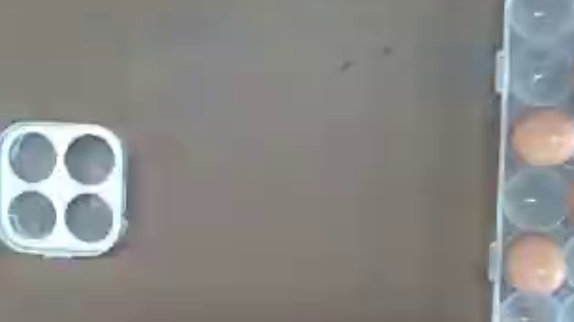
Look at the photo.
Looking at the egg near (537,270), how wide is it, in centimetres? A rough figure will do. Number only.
4
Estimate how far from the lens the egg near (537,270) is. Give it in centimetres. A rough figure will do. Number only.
55
